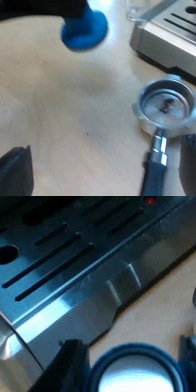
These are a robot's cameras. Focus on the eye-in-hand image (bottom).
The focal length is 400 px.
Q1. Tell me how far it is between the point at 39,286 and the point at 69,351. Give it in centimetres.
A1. Estimated: 16.8 centimetres.

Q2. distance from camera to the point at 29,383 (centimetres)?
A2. That's 26.2 centimetres.

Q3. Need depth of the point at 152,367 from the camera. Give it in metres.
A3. Estimated at 0.096 metres.

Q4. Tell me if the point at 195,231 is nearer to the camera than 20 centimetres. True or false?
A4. false

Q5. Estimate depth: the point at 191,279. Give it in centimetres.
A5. Maybe 32.3 centimetres.

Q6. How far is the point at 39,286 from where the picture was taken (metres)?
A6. Its depth is about 0.272 metres.

